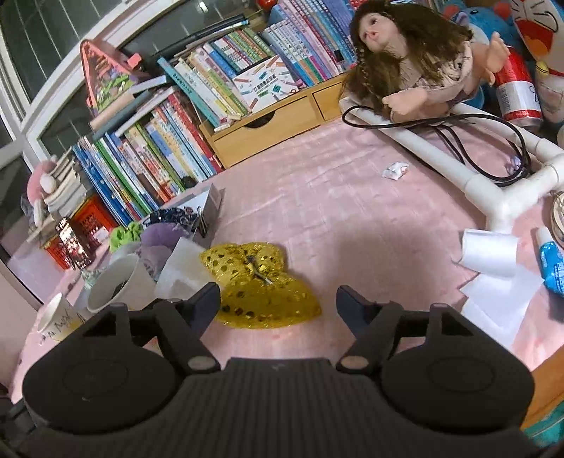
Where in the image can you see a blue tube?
(553, 264)

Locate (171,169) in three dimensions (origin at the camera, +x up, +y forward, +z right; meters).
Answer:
(0.146, 0.649, -0.286)

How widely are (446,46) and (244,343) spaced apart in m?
0.39

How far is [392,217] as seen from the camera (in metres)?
0.24

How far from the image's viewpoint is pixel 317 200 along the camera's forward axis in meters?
0.32

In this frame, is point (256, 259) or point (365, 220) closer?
point (256, 259)

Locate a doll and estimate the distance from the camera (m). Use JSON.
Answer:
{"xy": [405, 70], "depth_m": 0.263}

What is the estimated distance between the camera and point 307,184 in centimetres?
36.0

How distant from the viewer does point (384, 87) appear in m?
0.31

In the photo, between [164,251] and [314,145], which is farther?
[314,145]

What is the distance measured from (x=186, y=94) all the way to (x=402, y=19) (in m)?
0.48

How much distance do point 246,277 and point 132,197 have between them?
23.82 inches

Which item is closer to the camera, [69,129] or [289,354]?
[289,354]

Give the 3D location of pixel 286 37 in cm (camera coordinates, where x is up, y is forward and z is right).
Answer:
(39.6, 45.5, 1.4)

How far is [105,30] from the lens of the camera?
499mm

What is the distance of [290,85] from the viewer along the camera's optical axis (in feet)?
1.68

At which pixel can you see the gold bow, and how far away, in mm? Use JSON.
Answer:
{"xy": [261, 282], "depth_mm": 201}

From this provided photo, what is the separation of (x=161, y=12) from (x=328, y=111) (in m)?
0.58

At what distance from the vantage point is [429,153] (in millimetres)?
221

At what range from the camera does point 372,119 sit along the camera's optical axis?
0.34 m
